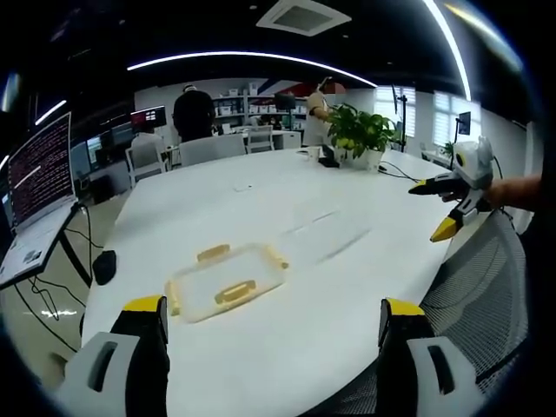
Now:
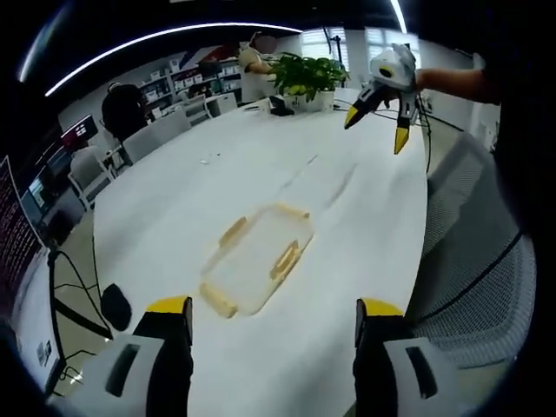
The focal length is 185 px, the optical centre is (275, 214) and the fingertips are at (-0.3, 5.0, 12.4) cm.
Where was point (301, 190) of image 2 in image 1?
[298, 241]
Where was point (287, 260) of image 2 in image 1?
[236, 293]
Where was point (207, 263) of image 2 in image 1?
[182, 269]
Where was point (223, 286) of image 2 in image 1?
[181, 291]
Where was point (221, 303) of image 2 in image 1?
[171, 301]
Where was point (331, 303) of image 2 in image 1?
[262, 346]
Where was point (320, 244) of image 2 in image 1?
[281, 294]
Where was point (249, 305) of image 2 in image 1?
[191, 314]
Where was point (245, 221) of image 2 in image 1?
[228, 249]
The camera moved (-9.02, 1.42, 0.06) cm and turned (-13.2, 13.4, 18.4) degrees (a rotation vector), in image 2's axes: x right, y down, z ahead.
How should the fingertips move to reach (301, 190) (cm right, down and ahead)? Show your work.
In image 1: (298, 241)
Lens distortion: small
Without the rotation = (298, 241) rotated by (13.2, -13.4, -18.4) degrees = (256, 197)
Shift in x = 256 - 301 = -45 px
Pixels from centre = 256 - 275 = -19 px
Depth = (focal length × move right - pixels from centre × move ahead) / shift = (185 × (-9.02) - (-19) × 0.06) / (-45) = (-1668.7 - (-1.14)) / (-45) = -1667.56 / (-45) = 37.1 cm
Right of the camera = (x - centre x) × depth / focal length = (301 - 275) × 37.1 / 185 = 5.2 cm
Down from the camera = (y - centre y) × depth / focal length = (190 - 214) × 37.1 / 185 = -4.8 cm
From the fingertips = (right, down, depth) - fingertips = (5.2, -4.8, 37.1) - (-0.3, 5.0, 12.4) = (5.5, -9.8, 24.7) cm
Is that point where the fingertips would close? no
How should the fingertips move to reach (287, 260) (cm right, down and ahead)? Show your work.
In image 1: (236, 293)
Lens distortion: small
Without the rotation = (236, 293) rotated by (13.2, -13.4, -18.4) degrees = (214, 265)
Shift in x = 214 - 287 = -73 px
Pixels from centre = 214 - 275 = -61 px
Depth = (focal length × move right - pixels from centre × move ahead) / shift = (185 × (-9.02) - (-61) × 0.06) / (-73) = (-1668.7 - (-3.66)) / (-73) = -1665.04 / (-73) = 22.8 cm
Right of the camera = (x - centre x) × depth / focal length = (287 - 275) × 22.8 / 185 = 1.5 cm
Down from the camera = (y - centre y) × depth / focal length = (260 - 214) × 22.8 / 185 = 5.7 cm
From the fingertips = (right, down, depth) - fingertips = (1.5, 5.7, 22.8) - (-0.3, 5.0, 12.4) = (1.8, 0.7, 10.4) cm
Is that point where the fingertips would close? no
